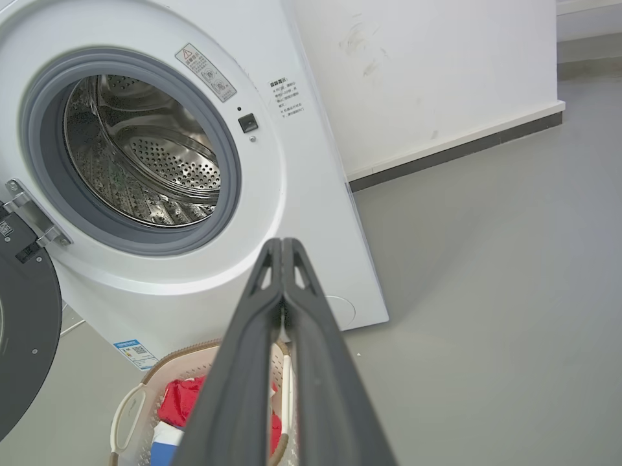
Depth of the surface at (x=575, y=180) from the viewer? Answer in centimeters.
Close to 84.1cm.
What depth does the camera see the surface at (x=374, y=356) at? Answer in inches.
I'd say 25.2in.
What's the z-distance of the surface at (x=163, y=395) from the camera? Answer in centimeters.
The camera is 58.0cm from the surface at (x=163, y=395).
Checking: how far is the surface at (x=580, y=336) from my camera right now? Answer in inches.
It's roughly 21.8in from the lens.
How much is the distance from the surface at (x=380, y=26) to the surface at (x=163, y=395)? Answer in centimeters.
Roughly 103.3cm.
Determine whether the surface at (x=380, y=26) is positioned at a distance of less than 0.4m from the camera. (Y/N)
N
